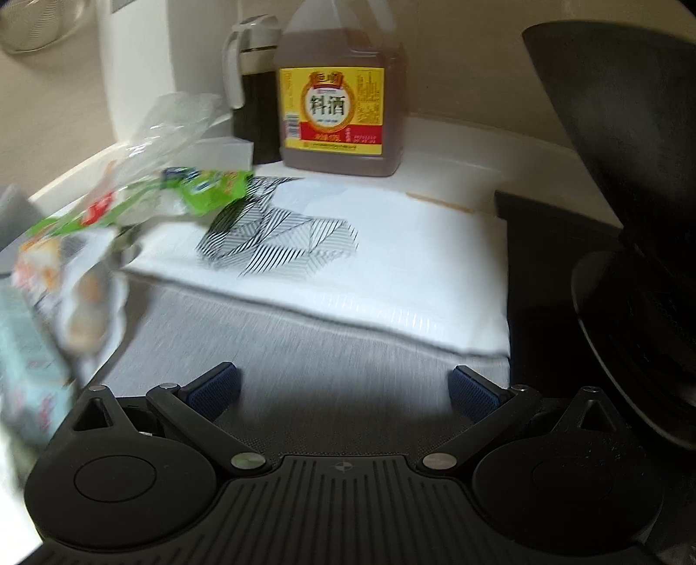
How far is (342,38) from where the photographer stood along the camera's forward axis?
0.833 ft

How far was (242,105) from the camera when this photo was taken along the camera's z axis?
0.32m

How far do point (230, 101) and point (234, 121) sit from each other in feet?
0.11

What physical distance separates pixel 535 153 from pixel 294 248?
34.1cm

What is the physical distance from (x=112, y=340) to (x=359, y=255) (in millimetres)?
162

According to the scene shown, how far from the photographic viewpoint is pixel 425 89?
13.59 inches

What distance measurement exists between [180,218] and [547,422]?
302 millimetres

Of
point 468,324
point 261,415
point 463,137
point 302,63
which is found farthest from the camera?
point 463,137

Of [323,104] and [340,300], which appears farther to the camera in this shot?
[323,104]

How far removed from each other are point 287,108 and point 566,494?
38.1 centimetres

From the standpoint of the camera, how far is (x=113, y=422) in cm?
6.1

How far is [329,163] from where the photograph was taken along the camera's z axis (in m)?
0.35

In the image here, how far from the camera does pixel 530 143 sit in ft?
1.12

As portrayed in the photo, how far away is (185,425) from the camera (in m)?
0.07

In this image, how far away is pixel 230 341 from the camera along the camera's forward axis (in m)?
0.17

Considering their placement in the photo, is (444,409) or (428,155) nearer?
(444,409)

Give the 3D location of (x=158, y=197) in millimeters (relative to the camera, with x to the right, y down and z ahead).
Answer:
(-152, -78, 224)

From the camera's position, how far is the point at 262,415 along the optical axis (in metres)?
0.14

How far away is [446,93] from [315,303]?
1.097ft

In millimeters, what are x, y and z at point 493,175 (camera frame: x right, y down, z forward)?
(185, -149, 364)

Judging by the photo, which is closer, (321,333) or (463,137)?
(321,333)

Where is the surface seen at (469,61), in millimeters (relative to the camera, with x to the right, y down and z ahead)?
(151, -286, 306)

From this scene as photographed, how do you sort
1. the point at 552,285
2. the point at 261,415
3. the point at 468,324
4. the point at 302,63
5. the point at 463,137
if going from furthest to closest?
the point at 463,137
the point at 302,63
the point at 552,285
the point at 468,324
the point at 261,415
